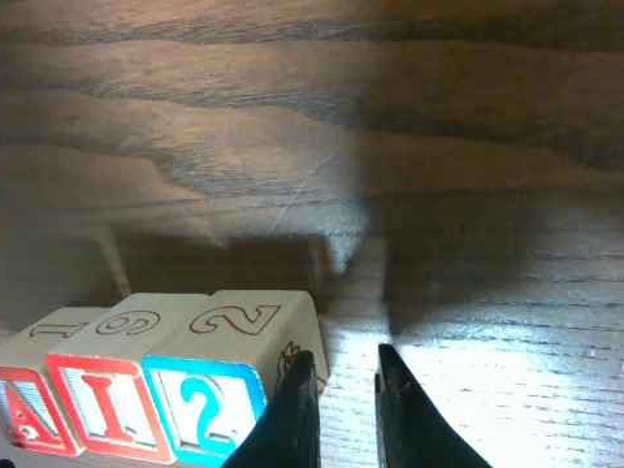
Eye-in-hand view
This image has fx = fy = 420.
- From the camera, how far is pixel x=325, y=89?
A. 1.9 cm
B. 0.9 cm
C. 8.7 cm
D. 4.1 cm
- C
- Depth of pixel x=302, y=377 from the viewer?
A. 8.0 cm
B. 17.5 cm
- A
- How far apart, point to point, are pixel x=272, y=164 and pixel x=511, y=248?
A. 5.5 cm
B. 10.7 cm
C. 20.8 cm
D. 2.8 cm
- A
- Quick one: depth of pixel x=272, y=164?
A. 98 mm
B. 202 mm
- A
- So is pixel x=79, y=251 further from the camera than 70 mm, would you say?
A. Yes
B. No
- A
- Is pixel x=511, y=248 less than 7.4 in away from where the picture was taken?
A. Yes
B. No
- A
